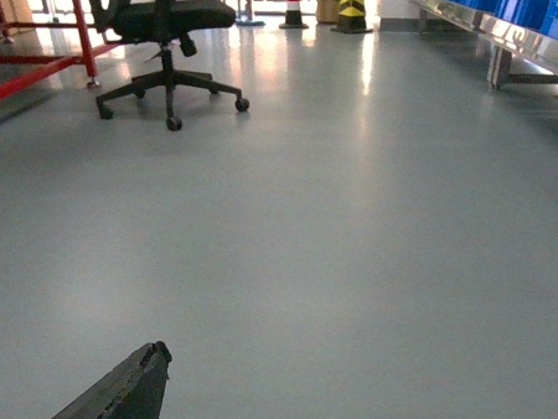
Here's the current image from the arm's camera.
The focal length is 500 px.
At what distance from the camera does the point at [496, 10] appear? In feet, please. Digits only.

7.6

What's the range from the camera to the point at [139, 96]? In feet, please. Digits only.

8.5

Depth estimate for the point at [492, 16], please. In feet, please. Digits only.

7.5

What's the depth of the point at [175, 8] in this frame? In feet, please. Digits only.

6.7

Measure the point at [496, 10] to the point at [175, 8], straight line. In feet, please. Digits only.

4.8

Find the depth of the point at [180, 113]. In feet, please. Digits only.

7.6

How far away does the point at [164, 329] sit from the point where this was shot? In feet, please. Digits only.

3.3

